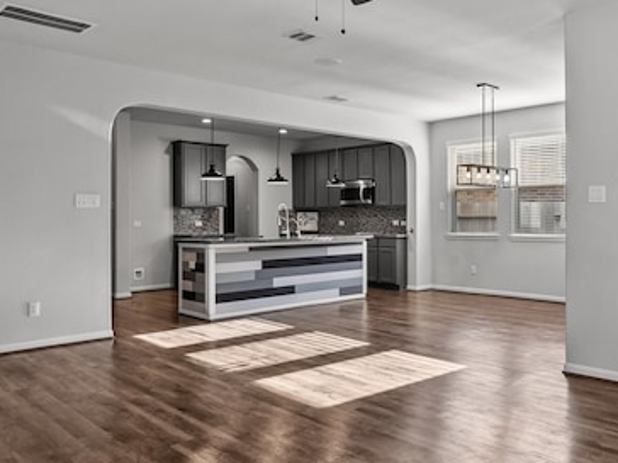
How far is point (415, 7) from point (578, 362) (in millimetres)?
3027

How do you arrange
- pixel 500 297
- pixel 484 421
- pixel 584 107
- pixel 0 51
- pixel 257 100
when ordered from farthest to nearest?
pixel 500 297, pixel 257 100, pixel 0 51, pixel 584 107, pixel 484 421

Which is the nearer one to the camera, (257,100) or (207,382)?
(207,382)

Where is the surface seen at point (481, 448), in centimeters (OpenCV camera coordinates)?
(91, 115, 301)

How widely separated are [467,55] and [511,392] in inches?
133

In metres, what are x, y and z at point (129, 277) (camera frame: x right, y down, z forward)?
(-2.86, 0.74, 9.69)

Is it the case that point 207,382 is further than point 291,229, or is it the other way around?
point 291,229

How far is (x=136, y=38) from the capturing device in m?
5.33

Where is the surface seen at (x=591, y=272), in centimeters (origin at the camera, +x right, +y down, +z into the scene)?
(217, 31, 430)

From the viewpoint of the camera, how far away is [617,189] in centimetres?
415

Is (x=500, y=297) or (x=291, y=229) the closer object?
(x=500, y=297)

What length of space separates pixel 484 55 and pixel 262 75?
96.3 inches

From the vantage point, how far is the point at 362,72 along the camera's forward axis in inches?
254

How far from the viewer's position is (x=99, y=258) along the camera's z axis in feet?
19.8

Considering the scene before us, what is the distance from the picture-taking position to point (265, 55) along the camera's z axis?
5.80 m

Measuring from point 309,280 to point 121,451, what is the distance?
17.1ft

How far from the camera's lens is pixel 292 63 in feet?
20.0

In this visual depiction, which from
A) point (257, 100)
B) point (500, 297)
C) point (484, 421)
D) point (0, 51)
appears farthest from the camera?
point (500, 297)

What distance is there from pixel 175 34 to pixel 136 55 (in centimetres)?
82

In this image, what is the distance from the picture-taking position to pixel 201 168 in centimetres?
1063

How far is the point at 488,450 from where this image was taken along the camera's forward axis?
9.79 ft

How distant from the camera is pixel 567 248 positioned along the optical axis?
176 inches

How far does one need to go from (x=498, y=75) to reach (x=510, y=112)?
7.62 feet
